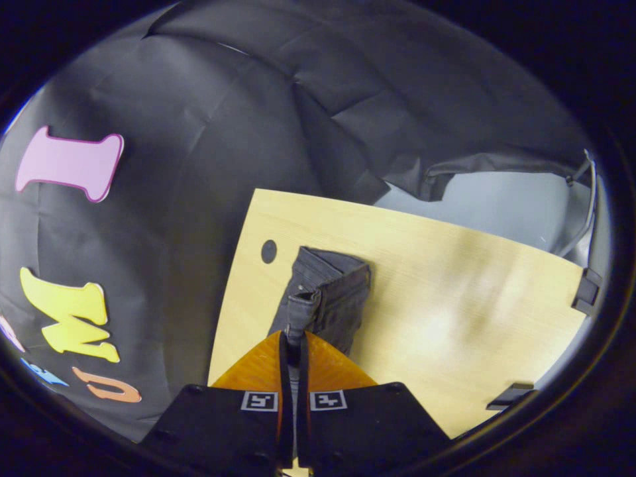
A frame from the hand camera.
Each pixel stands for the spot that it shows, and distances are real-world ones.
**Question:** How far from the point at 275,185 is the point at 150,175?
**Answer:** approximately 34.4 cm

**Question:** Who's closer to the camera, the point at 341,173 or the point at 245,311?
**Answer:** the point at 245,311

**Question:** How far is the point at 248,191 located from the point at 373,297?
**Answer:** approximately 44.2 cm

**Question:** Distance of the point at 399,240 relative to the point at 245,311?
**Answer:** approximately 42.7 cm

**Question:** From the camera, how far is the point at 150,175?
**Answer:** approximately 34.3 cm

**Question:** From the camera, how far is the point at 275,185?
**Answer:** approximately 58.8 cm

